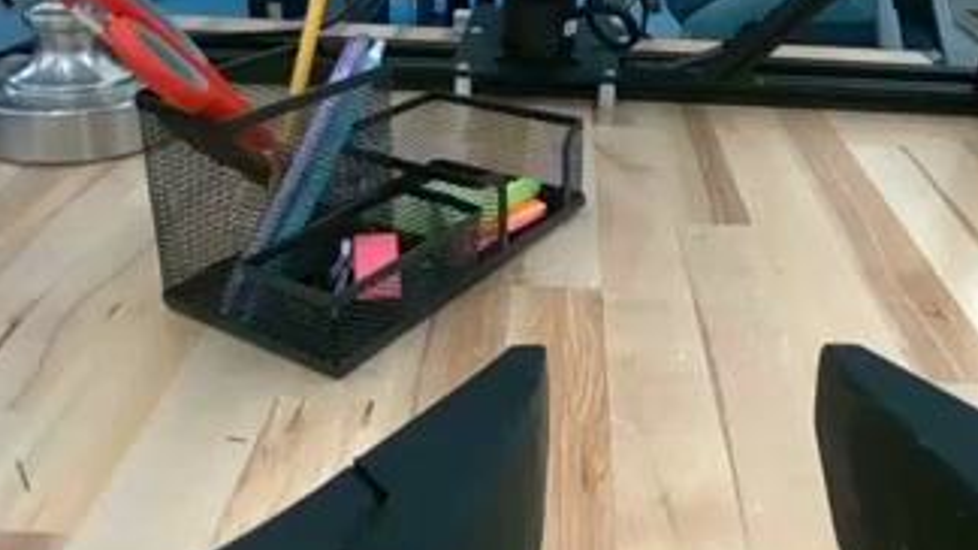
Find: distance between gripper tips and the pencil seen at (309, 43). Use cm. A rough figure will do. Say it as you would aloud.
forty-two centimetres
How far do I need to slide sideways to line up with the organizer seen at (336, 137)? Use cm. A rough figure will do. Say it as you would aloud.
left by thirteen centimetres
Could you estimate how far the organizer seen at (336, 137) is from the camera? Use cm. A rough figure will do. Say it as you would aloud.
forty-four centimetres
